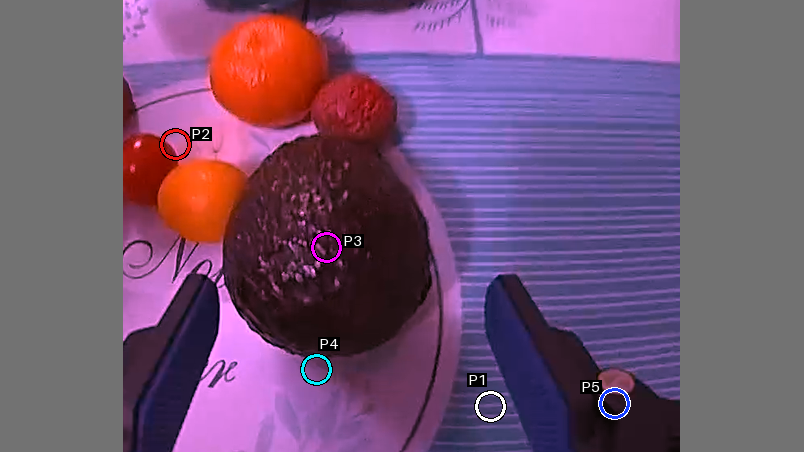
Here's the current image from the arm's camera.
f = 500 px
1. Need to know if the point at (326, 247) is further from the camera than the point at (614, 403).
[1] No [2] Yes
2
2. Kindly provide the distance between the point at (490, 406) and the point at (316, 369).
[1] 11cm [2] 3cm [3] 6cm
3
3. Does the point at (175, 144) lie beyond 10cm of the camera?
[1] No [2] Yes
2
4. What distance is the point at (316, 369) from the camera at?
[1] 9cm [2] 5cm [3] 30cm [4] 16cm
4
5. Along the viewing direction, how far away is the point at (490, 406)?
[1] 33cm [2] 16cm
2
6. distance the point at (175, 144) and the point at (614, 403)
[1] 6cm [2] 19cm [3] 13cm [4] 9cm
2
